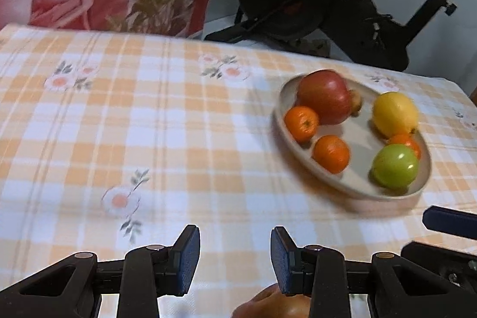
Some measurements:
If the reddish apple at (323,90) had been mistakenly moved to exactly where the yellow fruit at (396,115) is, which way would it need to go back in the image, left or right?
left
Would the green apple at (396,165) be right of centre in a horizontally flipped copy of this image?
no
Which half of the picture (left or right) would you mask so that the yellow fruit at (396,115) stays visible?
left
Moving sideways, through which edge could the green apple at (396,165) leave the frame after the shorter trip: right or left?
right
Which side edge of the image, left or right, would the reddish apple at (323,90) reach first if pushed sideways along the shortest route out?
right
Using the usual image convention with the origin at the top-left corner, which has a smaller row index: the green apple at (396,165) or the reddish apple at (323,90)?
the reddish apple
